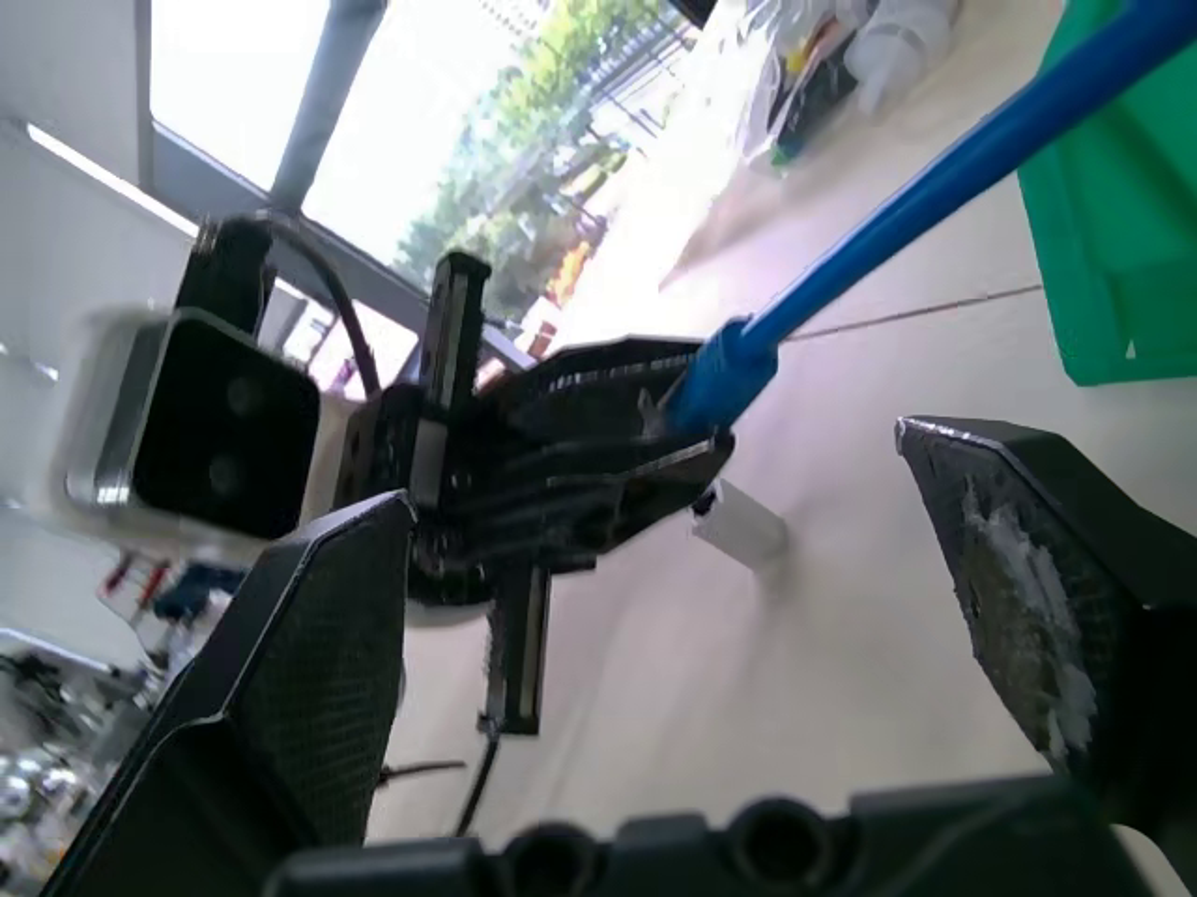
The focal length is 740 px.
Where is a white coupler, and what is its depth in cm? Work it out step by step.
Position in the image: (745, 524)
Endpoints: (722, 552), (756, 503)
Apparent span = sqrt((756 - 722)^2 + (552 - 503)^2) = 60 px
Real span ≈ 2.2 cm
Distance = focal length * real span / apparent span = 740 * 2.2 / 60 = 27.1 cm
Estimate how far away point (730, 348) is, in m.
0.117
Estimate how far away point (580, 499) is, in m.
0.155
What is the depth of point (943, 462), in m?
0.088
